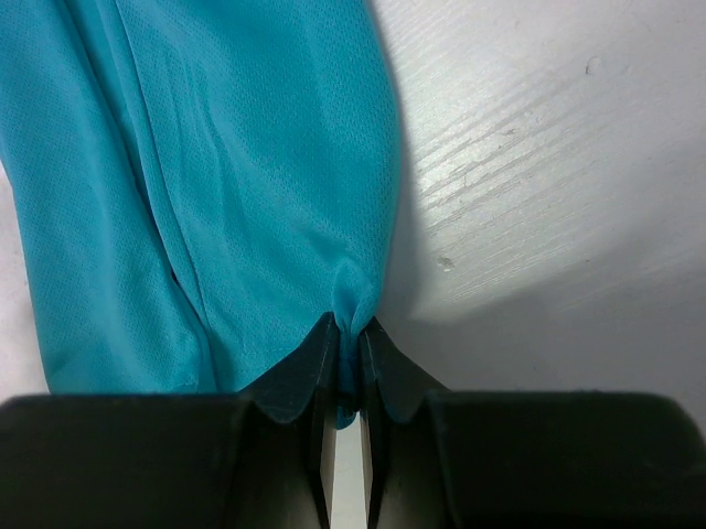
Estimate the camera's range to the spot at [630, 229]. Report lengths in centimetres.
11 centimetres
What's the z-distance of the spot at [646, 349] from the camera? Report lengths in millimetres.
113 millimetres
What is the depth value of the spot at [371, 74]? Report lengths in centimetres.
13 centimetres
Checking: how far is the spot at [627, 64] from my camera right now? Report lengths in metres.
0.11 metres
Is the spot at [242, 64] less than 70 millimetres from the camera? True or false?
false
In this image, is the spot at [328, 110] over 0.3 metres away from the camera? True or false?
false
